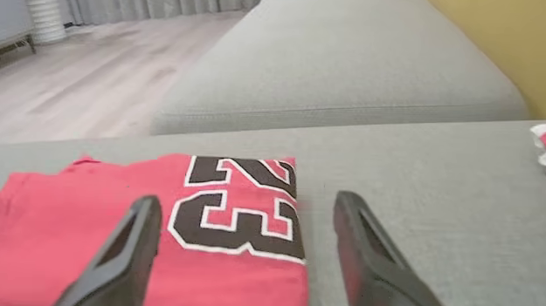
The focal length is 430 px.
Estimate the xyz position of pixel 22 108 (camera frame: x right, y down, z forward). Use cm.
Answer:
(-108.1, -19.4, 179.0)

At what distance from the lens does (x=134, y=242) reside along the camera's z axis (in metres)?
0.087

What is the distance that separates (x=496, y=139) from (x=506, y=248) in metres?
0.156

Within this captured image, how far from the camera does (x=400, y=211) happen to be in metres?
0.284

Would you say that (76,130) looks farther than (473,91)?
Yes

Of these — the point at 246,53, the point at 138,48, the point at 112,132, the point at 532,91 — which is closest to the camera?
the point at 532,91

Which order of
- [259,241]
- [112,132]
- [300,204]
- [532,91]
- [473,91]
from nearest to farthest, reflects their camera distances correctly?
[259,241], [300,204], [473,91], [532,91], [112,132]

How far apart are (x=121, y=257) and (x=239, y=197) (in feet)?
0.525

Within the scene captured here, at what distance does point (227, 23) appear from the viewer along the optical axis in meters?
3.069

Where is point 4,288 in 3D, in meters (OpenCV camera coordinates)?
(-0.129, 0.065, 0.194)

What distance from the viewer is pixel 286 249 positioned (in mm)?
223

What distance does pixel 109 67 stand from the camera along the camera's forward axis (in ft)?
7.491

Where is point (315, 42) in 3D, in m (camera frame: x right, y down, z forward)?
(0.074, -0.194, 0.772)

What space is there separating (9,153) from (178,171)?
290mm

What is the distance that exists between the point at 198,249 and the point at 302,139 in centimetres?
21.4

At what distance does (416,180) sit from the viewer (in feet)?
1.039

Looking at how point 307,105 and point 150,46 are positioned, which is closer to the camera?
point 307,105

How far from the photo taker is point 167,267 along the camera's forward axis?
209 mm

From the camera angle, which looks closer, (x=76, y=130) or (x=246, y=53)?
(x=246, y=53)

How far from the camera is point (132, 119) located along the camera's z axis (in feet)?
5.062

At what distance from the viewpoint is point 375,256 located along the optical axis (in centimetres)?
8.7

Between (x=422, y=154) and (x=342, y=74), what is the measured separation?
0.307 m

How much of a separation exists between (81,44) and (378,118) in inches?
111.69
